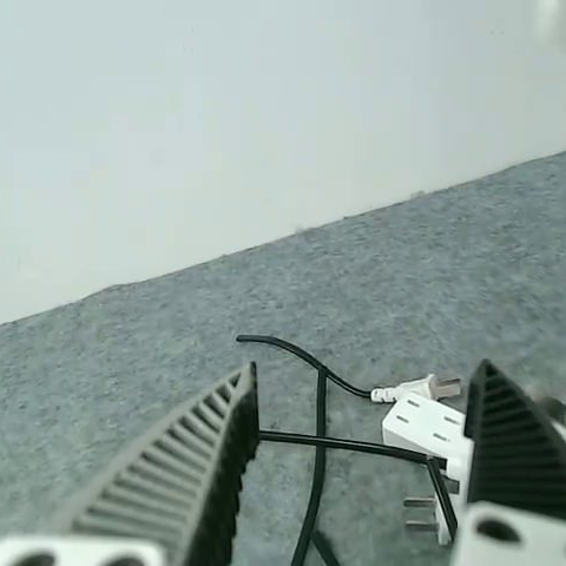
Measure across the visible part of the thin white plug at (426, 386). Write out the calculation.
Real span ≈ 5.3 cm
Edge pixels: (371, 390), (461, 385)
Span in the image = √((461 − 371)² + (390 − 385)²) = 90 px
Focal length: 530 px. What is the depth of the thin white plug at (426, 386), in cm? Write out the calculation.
Distance = focal length × real span ÷ span in the image = 530 × 5.3 ÷ 90 = 31.2 cm
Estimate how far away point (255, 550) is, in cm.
26.2
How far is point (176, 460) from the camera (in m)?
0.092
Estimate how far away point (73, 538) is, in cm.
7.5
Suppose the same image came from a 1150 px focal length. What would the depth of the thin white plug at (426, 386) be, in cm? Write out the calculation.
Distance = focal length × real span ÷ span in the image = 1150 × 5.3 ÷ 90 = 67.7 cm
